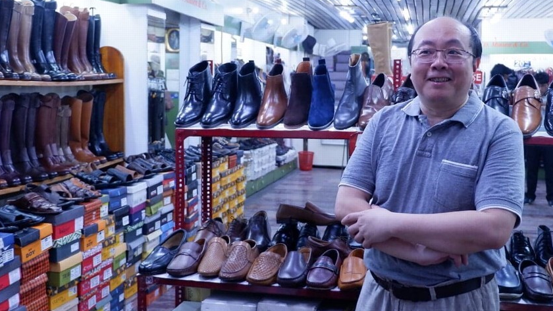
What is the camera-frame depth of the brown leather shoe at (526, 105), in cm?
243.6
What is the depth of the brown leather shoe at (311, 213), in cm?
280.7
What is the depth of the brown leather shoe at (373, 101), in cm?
248.4
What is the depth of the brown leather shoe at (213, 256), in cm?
233.4
